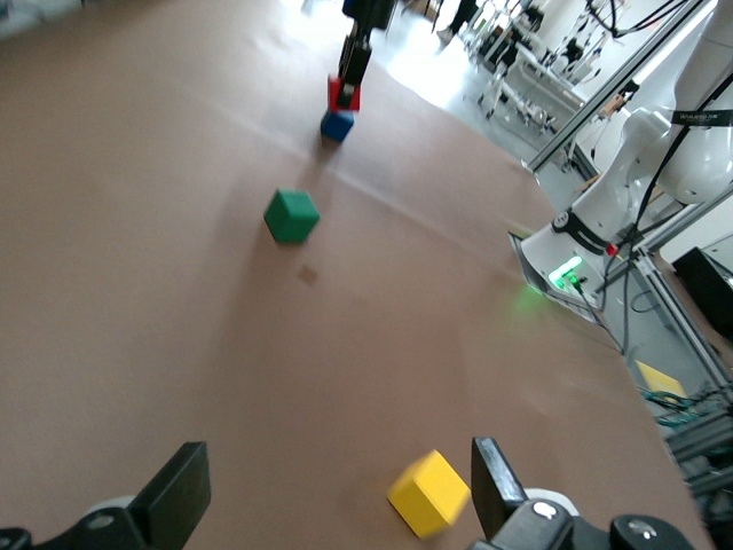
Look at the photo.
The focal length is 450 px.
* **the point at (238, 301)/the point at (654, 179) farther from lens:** the point at (654, 179)
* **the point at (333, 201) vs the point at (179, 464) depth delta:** 24.5 inches
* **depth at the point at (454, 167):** 47.6 inches
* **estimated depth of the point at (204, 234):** 21.2 inches
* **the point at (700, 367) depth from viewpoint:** 44.2 inches
